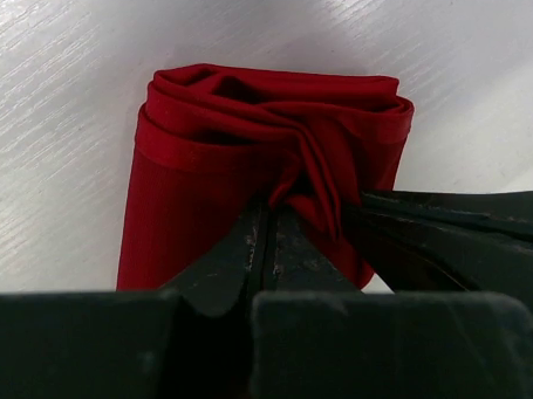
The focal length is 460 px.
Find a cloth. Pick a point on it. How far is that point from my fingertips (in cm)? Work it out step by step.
Where the fingertips would meet: pixel (272, 207), depth ≈ 14.9 cm
Cloth: pixel (225, 133), depth ≈ 12.5 cm
Forward = object depth - fingertip depth = 12.5 - 14.9 = -2.4 cm
Right of the fingertips ≈ -1.2 cm
Down from the fingertips ≈ -2.3 cm
Distance = sqrt(forward^2 + right^2 + down^2) = sqrt((-2.4)^2 + (-1.2)^2 + (-2.3)^2) = 3.5 cm
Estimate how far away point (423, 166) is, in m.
0.173
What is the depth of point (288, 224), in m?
0.117
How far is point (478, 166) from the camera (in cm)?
18.3
